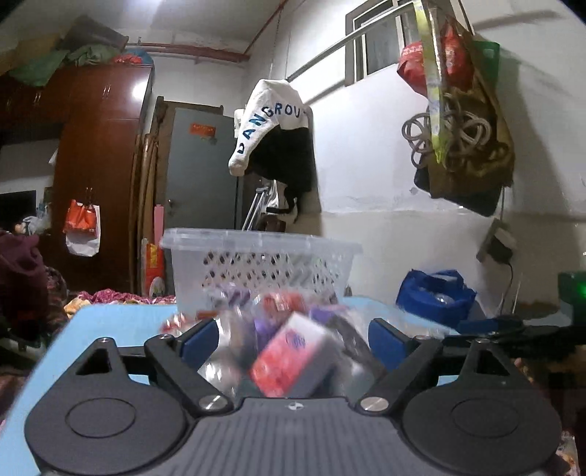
Prompt: Relative to the camera, is point (524, 275) farther off than point (93, 119)? True or false?
Response: False.

Prompt: Which is the more distant of point (286, 213) and point (256, 319)?
Response: Point (286, 213).

Prompt: Range to point (294, 310), in cm? A rough figure will do.
Response: About 25 centimeters.

Prompt: I need to know: is point (114, 264) over 300 centimeters from the camera? True or false?
Response: False.

Prompt: What is the Euclidean distance between point (524, 275) and point (286, 213), in cm? A rough figure will do.
Response: About 129 centimeters.

